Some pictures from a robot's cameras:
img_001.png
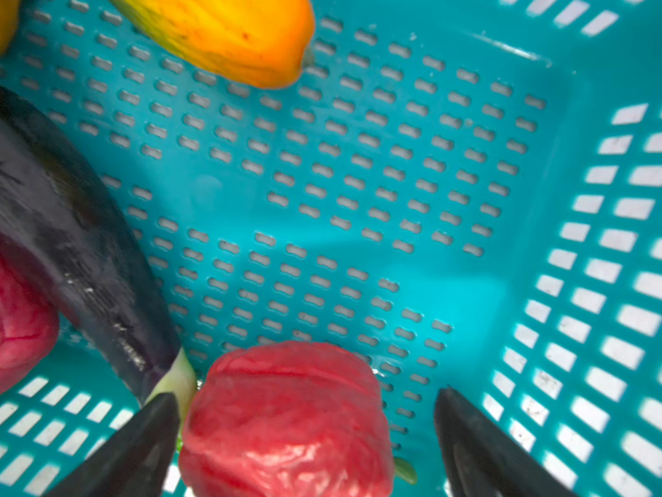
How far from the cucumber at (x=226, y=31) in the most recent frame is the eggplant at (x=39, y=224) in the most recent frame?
8 cm

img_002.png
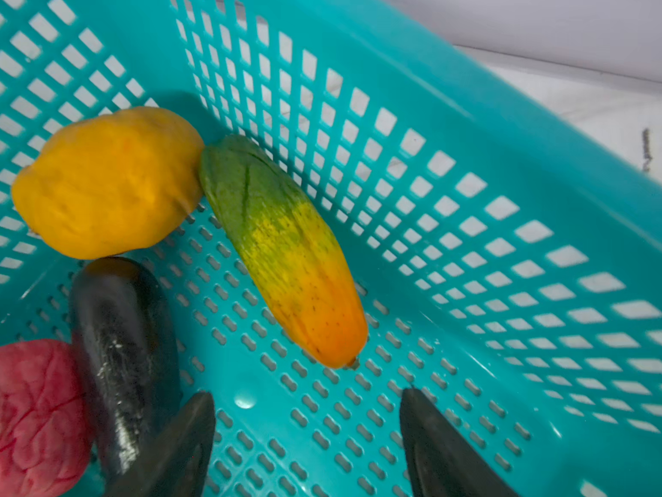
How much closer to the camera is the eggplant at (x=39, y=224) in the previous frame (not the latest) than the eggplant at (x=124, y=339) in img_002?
4 cm

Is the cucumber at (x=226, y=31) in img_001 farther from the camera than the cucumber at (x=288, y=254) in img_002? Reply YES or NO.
NO

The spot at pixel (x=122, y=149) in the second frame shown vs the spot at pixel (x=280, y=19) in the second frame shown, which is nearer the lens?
the spot at pixel (x=280, y=19) in the second frame shown

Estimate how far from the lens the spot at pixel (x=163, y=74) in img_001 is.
12 cm

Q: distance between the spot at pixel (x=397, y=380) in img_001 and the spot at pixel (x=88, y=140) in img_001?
18 cm

